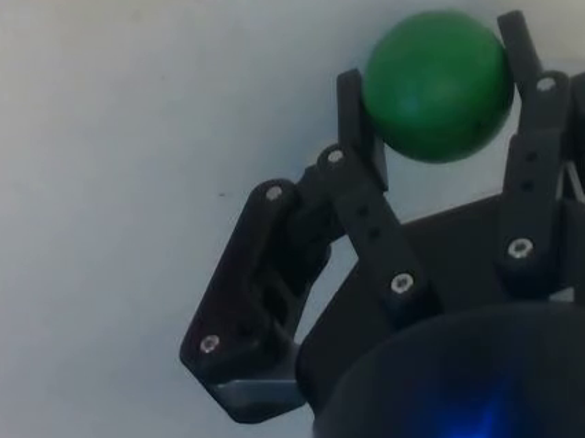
Q: Does the camera see the spot at (x=25, y=14) at a greater distance than the spot at (x=70, y=363)? (Y/N)
A: N
Q: Does the camera see the spot at (x=220, y=52) at a greater distance than the spot at (x=66, y=235)? (Y/N)
A: N
Q: Does the camera see the spot at (x=46, y=402) at a greater distance than the spot at (x=231, y=180)? (Y/N)
A: Y
Q: Depth to the spot at (x=133, y=426), please. Measure in centimetres.
A: 49.5 cm
